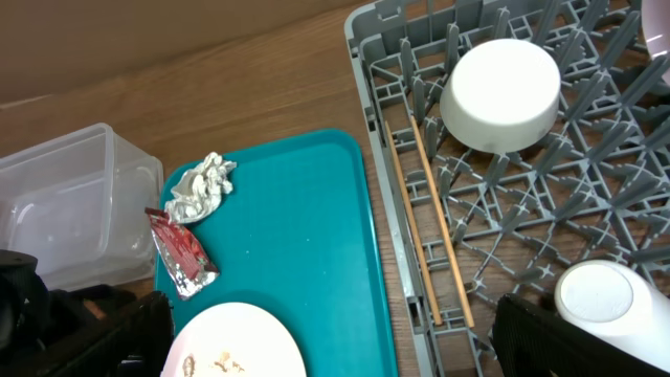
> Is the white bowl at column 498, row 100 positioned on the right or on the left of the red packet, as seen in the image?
right
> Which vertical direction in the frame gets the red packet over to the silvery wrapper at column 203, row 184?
up
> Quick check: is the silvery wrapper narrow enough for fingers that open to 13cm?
yes
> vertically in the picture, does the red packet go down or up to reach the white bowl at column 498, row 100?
up
